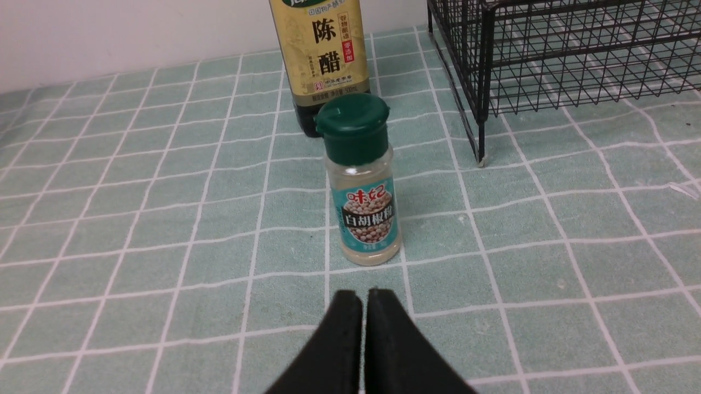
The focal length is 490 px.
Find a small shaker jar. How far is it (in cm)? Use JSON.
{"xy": [365, 186], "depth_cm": 26.8}
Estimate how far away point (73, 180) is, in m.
0.416
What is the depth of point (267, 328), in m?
0.282
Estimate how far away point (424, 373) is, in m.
0.079
